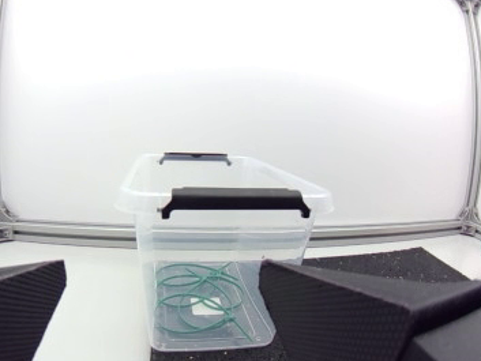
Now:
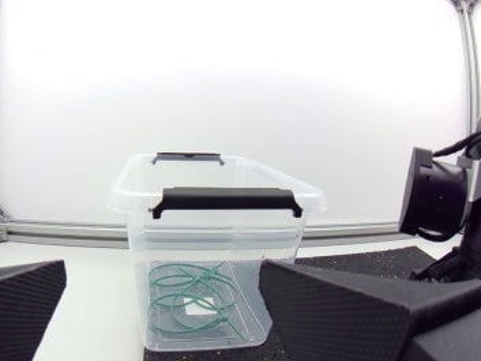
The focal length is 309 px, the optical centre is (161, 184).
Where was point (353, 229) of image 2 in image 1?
[360, 230]
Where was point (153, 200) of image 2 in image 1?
[161, 201]
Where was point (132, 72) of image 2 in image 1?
[139, 72]
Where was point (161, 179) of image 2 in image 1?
[169, 179]
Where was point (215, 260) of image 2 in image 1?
[223, 261]
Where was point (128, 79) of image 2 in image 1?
[135, 79]
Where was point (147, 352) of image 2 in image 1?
[154, 352]
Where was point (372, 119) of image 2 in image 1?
[379, 119]
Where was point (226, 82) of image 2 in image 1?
[233, 82]
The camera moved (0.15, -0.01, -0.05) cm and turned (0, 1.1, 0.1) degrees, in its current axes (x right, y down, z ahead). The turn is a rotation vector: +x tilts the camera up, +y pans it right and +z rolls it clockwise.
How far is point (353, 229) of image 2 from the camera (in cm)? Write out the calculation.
Same point in image 1: (360, 230)
Lens distortion: too large to triangulate
Estimated depth ≈ 60.3 cm
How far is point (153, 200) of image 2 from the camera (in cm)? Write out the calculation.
Same point in image 1: (161, 201)
Lens distortion: small
Corrected for the turn = (161, 201) rotated by (0, -1.1, -0.1) degrees = (155, 201)
Disparity in x = 155 - 153 = 2 px, too small to triangulate
Estimated depth ≈ 23.0 cm
